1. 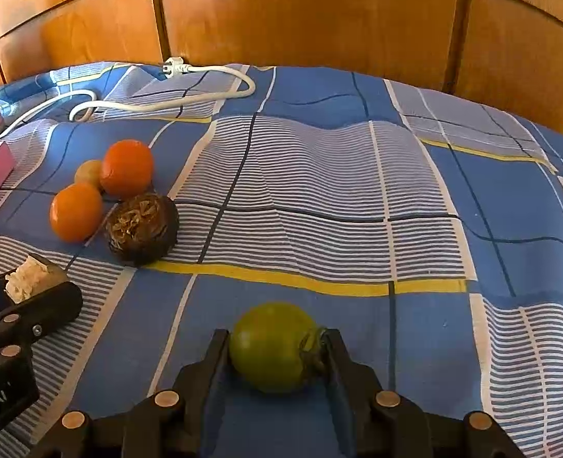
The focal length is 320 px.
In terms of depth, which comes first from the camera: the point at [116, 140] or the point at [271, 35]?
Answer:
the point at [116, 140]
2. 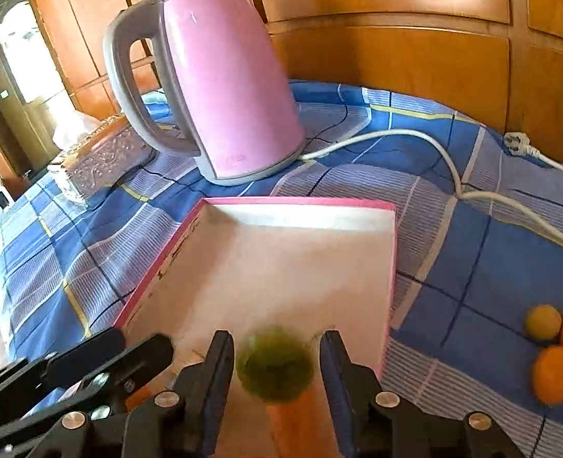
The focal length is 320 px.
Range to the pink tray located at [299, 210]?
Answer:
0.272 metres or so.
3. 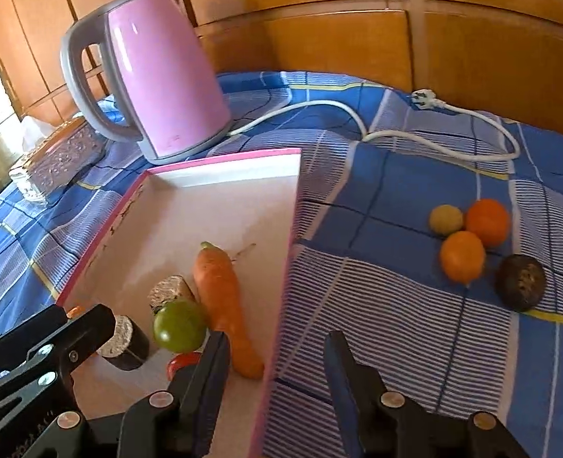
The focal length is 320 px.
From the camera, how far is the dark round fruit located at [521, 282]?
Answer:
It's roughly 0.162 metres from the lens.
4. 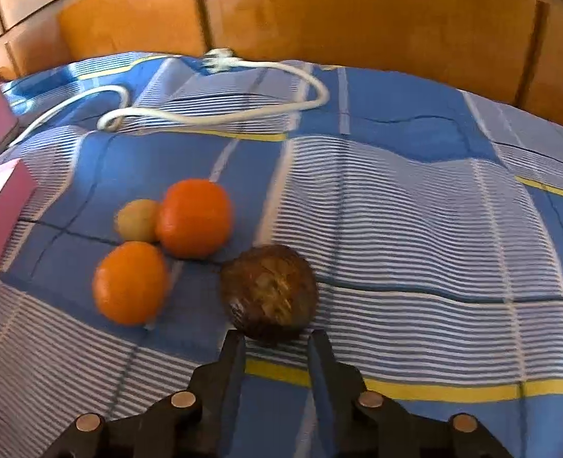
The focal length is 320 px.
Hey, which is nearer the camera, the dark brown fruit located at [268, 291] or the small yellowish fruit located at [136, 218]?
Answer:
The dark brown fruit is the nearer one.
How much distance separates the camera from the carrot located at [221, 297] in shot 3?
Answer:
Maybe 0.188 metres.
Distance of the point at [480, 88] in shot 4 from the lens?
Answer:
0.294 metres, roughly.
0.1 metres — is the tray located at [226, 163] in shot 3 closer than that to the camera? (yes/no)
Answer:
No
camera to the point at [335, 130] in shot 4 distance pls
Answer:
The camera is 0.214 metres from the point at [335, 130] in shot 4.
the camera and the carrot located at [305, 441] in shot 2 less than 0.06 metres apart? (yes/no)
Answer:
No
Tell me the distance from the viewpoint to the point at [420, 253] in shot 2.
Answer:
The depth is 0.236 metres.
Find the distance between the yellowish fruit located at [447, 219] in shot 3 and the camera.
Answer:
The camera is 0.220 metres from the yellowish fruit located at [447, 219] in shot 3.
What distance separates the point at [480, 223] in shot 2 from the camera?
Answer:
Depth: 0.225 metres.
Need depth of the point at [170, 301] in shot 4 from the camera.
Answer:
Roughly 0.137 metres.
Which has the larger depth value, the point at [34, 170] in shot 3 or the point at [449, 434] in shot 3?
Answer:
The point at [34, 170] in shot 3, I'd say.
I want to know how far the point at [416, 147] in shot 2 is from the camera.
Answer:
Looks like 0.343 metres.
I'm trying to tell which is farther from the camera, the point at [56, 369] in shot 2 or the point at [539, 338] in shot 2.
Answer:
The point at [539, 338] in shot 2 is deeper.
